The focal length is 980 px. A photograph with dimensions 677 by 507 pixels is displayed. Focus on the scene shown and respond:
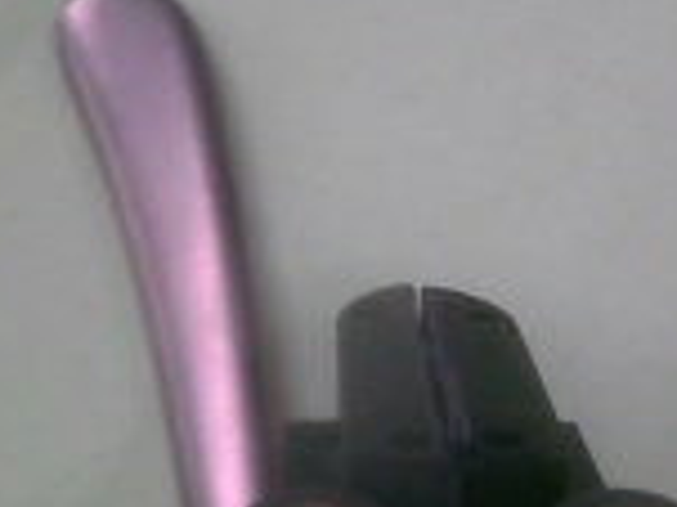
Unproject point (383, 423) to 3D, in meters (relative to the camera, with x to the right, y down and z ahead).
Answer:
(0.004, 0.014, 0.079)

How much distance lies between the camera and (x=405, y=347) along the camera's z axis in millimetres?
89

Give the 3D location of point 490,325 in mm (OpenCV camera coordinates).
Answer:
(14, 7, 92)

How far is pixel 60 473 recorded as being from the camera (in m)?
0.11

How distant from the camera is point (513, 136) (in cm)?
12.8

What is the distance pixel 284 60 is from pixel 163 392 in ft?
0.16

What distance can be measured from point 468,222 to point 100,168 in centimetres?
4.8

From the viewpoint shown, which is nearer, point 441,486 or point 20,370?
point 441,486

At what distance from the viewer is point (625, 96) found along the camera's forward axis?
130mm

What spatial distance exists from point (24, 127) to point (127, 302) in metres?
0.03

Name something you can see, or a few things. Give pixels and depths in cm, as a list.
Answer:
- metal cutlery handle [168,222]: 12.3 cm

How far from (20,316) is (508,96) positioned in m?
0.07

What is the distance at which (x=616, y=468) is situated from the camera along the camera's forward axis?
4.41 inches

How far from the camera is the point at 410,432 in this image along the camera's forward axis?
0.255 feet

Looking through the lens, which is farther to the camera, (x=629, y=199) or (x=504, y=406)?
(x=629, y=199)

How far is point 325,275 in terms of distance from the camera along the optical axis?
0.12 metres

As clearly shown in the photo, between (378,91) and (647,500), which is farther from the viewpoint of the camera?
(378,91)

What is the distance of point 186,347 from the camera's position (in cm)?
11.6
